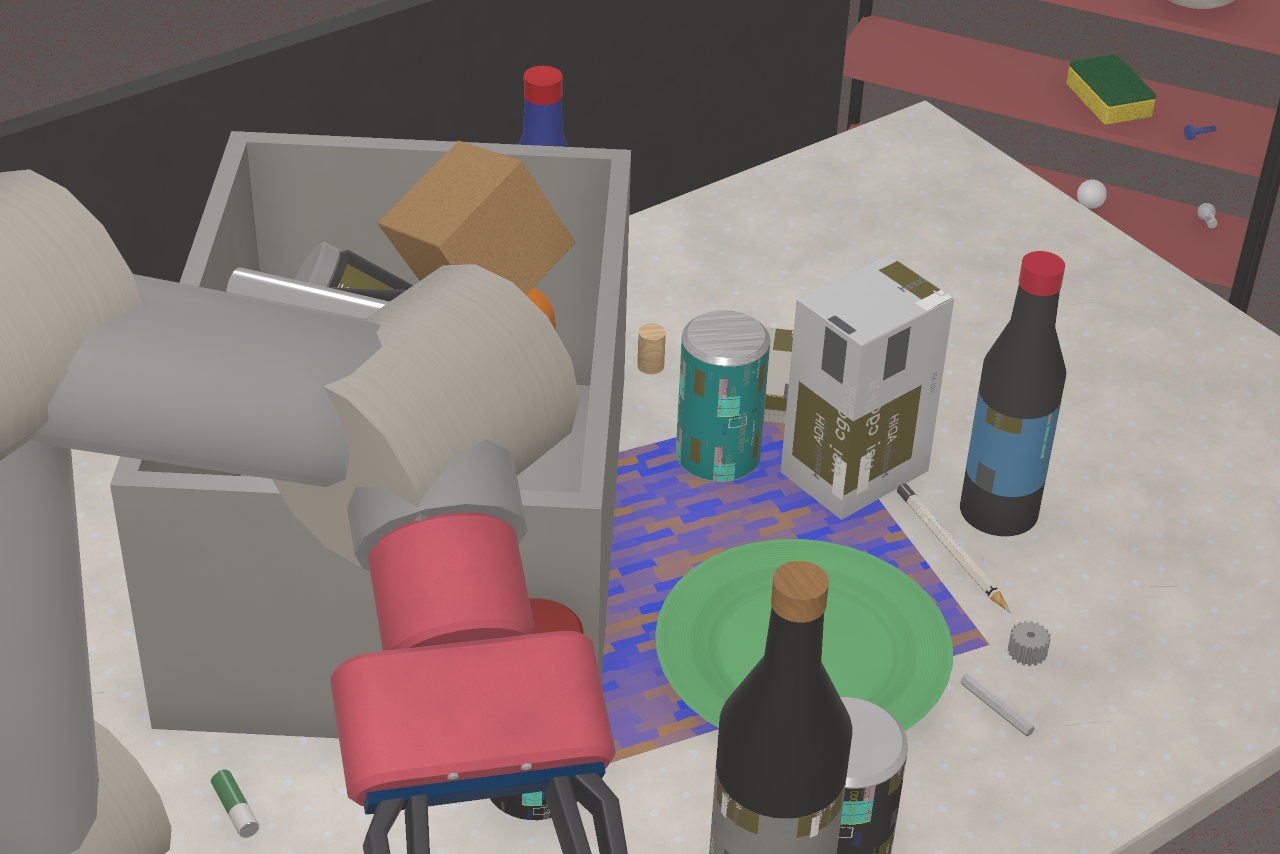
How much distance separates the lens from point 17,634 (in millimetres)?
1060

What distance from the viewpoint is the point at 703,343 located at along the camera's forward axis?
1619mm

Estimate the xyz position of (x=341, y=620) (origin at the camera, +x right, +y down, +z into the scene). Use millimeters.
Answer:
(-191, 124, 1402)

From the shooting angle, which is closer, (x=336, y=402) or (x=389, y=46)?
(x=336, y=402)

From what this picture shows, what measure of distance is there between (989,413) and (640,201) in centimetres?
65.9

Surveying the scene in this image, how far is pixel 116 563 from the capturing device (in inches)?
62.92

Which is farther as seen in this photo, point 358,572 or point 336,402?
point 358,572

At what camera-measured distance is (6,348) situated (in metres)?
0.93

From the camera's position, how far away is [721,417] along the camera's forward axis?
1.64 metres

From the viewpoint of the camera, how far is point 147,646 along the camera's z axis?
1425mm

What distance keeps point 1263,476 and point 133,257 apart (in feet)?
3.06

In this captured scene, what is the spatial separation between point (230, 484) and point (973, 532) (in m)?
0.59

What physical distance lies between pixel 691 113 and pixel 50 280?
124.5 cm

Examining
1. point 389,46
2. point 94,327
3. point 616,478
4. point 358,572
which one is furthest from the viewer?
point 389,46

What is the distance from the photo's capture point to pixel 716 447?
5.437ft

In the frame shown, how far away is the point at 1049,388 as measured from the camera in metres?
1.56

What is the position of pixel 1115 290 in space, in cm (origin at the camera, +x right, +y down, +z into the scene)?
(41.1, -11.8, 189.1)
